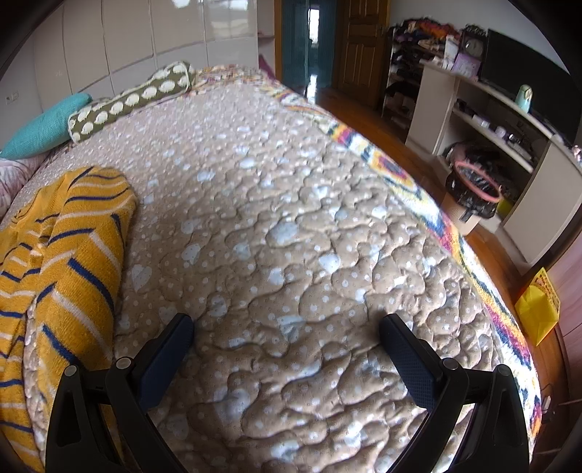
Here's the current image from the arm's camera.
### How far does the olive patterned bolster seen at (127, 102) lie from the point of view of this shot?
39.0 cm

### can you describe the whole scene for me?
it's a bedroom with a bed covered in a bumpy beige spread with a colourful patterned edge, and a yellow striped cloth lies on the left side. a couple of pillows sit near the headboard, and a white unit with shelves and a dark screen on top stands across the wooden floor. two dark gripper fingers poke in from the bottom.

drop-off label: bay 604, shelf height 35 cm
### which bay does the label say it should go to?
bay 604

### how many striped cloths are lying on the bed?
just one

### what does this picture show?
a gripper's view over a textured bed in a room with a wooden floor and a white shelf unit on the right.

